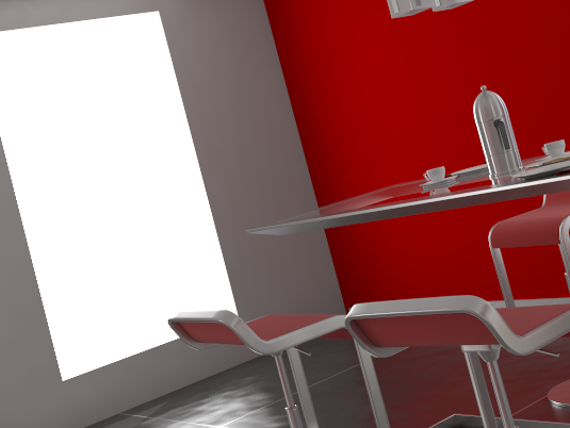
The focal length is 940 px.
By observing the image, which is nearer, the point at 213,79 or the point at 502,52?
the point at 502,52

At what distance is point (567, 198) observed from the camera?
13.3ft

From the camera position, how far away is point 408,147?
602 cm

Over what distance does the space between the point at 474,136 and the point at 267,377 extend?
1.87m

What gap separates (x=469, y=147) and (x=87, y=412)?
8.98 ft

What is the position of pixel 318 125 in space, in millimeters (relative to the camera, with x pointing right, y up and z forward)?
(230, 624, 6623)

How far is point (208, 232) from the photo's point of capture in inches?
250

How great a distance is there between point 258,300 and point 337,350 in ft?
2.42

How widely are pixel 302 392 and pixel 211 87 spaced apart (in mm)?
3573

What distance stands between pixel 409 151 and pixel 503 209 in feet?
2.45

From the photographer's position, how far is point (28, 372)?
5.40 m

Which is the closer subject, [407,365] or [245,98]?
[407,365]

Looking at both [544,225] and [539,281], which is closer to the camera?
[544,225]

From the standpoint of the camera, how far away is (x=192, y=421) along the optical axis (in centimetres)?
510

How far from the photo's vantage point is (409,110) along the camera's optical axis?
593 cm

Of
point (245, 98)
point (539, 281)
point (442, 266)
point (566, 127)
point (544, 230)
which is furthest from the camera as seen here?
point (245, 98)

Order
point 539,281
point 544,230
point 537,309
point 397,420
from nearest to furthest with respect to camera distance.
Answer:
point 537,309
point 544,230
point 397,420
point 539,281

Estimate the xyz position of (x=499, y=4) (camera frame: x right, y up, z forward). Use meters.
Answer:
(1.18, 1.16, 5.24)

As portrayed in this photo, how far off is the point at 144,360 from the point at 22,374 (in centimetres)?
79

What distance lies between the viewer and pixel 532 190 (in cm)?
256

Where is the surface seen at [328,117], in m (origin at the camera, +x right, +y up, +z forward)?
(0.30, 0.67, 6.52)

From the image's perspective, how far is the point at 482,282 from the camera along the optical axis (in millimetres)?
5833

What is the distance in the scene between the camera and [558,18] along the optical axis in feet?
16.4
